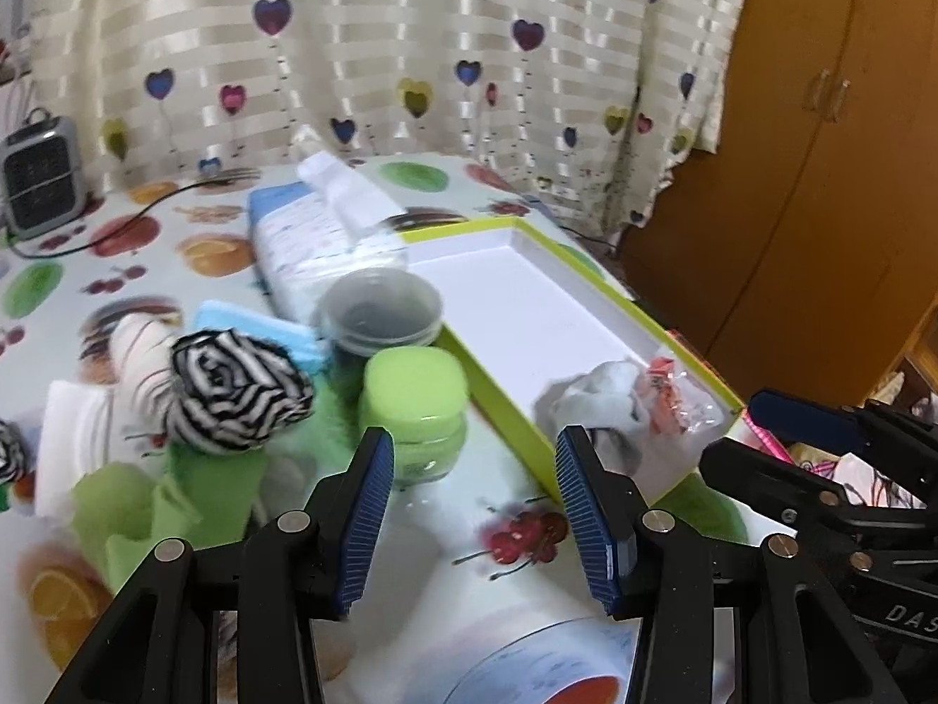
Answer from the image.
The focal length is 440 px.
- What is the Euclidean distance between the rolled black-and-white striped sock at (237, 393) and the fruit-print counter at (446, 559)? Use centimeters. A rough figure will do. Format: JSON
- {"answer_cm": 13}
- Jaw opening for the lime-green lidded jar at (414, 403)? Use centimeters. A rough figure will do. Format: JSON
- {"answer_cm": 5}
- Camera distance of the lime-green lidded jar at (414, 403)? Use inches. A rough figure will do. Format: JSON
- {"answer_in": 8}
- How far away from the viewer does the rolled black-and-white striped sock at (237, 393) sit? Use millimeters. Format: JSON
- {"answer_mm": 169}
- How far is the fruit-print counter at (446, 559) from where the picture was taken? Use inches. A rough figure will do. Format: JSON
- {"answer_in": 8}
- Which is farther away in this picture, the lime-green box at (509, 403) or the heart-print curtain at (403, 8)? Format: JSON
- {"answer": "heart-print curtain"}
